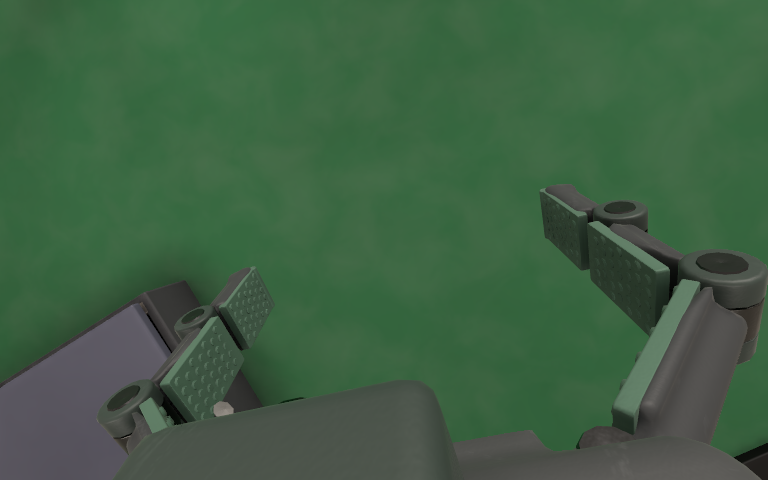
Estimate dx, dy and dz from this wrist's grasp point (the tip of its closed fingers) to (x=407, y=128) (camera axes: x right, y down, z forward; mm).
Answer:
(13, -97, 117)

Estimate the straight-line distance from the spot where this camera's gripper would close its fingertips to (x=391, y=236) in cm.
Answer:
12.7

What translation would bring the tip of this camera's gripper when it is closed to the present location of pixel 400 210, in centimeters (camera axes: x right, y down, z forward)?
(0.8, -3.0, 12.4)

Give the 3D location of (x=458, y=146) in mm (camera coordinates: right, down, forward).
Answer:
(60, -76, 287)

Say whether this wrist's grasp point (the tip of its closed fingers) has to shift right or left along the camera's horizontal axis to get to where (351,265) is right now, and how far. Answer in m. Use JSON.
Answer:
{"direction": "left", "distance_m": 0.034}

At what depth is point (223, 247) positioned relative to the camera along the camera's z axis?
0.313 m

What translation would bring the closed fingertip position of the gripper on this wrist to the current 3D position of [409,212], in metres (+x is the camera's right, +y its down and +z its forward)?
(0.015, -0.028, 0.123)

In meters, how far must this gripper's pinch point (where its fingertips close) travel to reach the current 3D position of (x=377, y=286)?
0.136

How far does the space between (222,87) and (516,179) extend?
25.7 cm

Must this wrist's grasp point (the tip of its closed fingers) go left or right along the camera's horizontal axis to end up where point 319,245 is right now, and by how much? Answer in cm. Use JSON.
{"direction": "left", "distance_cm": 6.2}

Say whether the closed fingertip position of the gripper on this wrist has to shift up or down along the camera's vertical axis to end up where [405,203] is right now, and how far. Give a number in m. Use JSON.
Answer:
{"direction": "up", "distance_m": 0.036}

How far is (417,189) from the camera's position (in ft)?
0.961

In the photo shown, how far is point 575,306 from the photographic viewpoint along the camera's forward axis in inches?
11.39

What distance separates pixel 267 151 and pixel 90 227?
0.598 feet

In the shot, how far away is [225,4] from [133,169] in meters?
0.162

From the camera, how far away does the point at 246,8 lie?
293mm

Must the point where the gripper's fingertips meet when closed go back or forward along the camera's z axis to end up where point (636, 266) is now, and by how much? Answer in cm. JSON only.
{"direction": "back", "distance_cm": 7.5}

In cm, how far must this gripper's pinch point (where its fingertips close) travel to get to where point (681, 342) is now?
11.5

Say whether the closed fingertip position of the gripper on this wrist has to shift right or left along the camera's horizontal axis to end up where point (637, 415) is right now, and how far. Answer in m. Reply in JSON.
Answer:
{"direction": "right", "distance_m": 0.039}

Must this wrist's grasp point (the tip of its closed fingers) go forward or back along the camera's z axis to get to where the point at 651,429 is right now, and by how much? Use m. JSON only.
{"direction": "back", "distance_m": 0.110}
